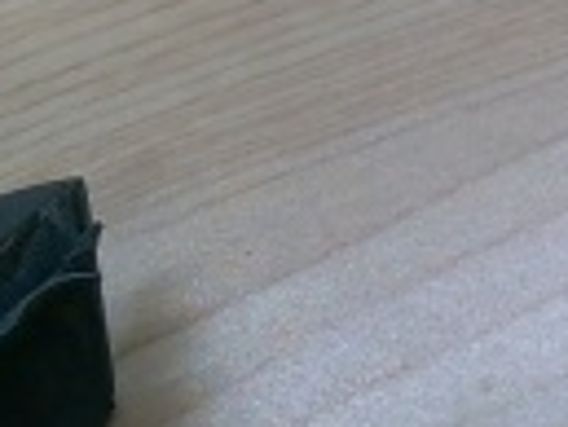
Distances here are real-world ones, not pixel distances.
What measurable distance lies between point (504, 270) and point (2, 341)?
0.049m

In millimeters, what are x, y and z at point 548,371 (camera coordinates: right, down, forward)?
(26, 16, 92)

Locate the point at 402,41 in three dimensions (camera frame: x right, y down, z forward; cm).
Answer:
(1.4, -2.0, 11.1)

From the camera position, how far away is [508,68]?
107 mm

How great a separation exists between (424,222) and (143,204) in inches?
1.21

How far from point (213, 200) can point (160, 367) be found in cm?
1.9

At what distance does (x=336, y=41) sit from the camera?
0.370ft

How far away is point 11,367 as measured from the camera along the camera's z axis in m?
0.076

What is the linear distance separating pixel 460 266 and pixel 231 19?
0.042 metres

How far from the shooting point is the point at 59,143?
0.373ft

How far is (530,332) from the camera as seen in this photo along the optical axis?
3.71 inches

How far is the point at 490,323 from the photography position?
0.095 meters

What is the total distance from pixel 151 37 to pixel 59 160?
18mm

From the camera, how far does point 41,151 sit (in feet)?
0.373

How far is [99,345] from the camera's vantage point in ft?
0.295

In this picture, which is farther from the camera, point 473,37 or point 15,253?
point 473,37

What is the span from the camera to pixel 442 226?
0.101m

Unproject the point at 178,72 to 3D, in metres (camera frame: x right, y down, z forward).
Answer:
(-0.012, -0.016, 0.115)

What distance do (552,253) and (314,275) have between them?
0.082 ft

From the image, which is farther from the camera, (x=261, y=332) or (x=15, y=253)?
(x=261, y=332)
